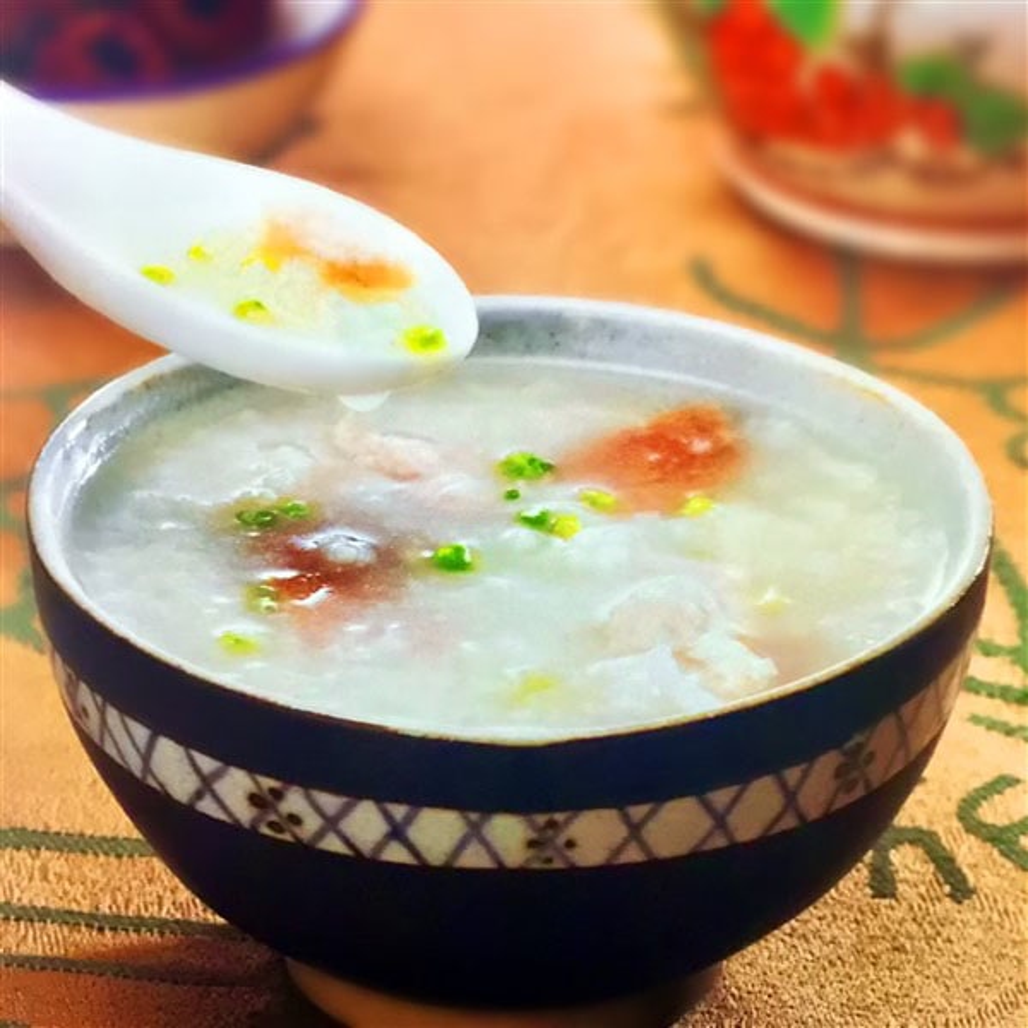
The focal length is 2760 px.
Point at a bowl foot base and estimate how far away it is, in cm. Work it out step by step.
Position in the image: (430, 1015)
Edge pixels: (297, 987), (698, 1001)
Size in the image = sqrt((698 - 297)^2 + (1001 - 987)^2) = 401 px
Actual size ≈ 5.2 cm
Depth = focal length * actual size / size in the image = 2760 * 5.2 / 401 = 35.8 cm
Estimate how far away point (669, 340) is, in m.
0.416
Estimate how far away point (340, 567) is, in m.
0.367
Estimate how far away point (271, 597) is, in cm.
35.8
